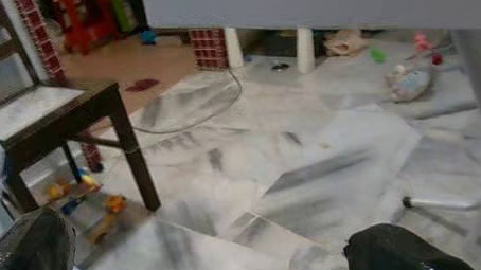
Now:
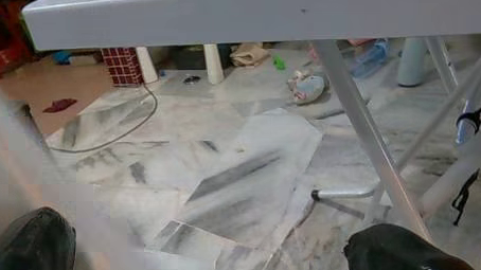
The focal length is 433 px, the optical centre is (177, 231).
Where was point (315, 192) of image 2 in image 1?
[407, 198]
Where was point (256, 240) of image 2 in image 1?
[336, 243]
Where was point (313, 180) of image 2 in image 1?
[405, 186]
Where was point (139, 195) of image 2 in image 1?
[215, 182]
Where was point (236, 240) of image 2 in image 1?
[314, 240]
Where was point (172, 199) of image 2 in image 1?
[248, 190]
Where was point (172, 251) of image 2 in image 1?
[244, 243]
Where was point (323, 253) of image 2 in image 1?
hidden
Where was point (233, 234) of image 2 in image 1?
[311, 233]
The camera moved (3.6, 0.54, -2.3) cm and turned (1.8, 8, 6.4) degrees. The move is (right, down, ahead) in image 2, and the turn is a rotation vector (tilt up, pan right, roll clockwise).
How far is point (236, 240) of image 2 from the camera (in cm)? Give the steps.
In image 1: (314, 240)
Lens distortion: small
With the camera's turn undone = (314, 240) rotated by (-1.8, -8, -6.4) degrees = (251, 242)
Shift in x = 251 - 236 = 15 px
Pixels from centre = 251 - 177 = 74 px
Depth = (focal length · move right - pixels from centre · move ahead) / shift = (433 · 3.6 - 74 · (-2.3)) / 15 = (1558.8 - (-170.2)) / 15 = 1729 / 15 = 115.3 cm
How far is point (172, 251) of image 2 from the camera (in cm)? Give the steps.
In image 1: (244, 243)
Lens distortion: small
With the camera's turn undone = (244, 243) rotated by (-1.8, -8, -6.4) degrees = (185, 252)
Shift in x = 185 - 172 = 13 px
Pixels from centre = 185 - 177 = 8 px
Depth = (focal length · move right - pixels from centre · move ahead) / shift = (433 · 3.6 - 8 · (-2.3)) / 13 = (1558.8 - (-18.4)) / 13 = 1577.2 / 13 = 121.3 cm
